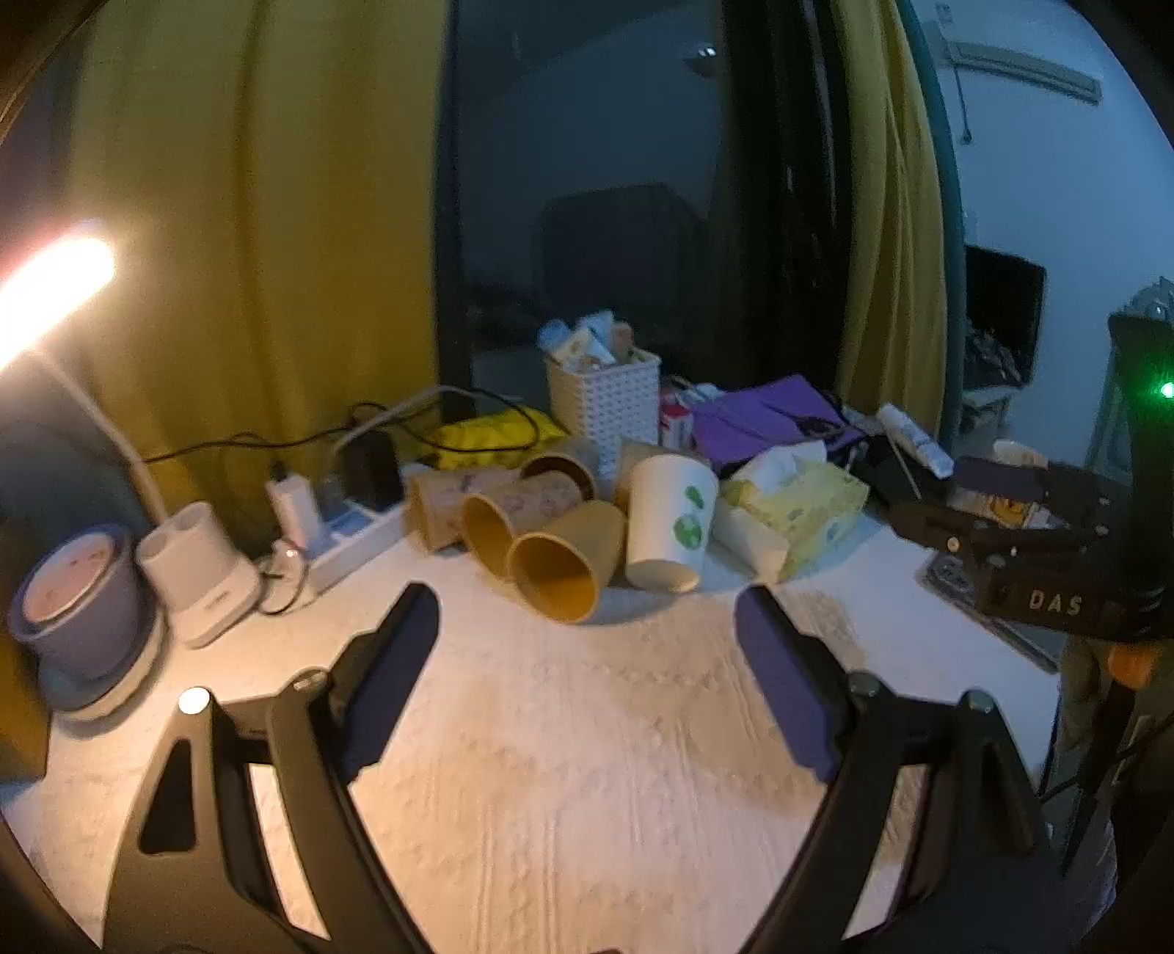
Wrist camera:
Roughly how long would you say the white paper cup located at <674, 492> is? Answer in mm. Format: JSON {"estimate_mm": 100}
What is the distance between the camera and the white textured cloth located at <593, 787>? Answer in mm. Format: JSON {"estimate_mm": 195}
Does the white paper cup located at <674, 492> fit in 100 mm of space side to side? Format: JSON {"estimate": true}
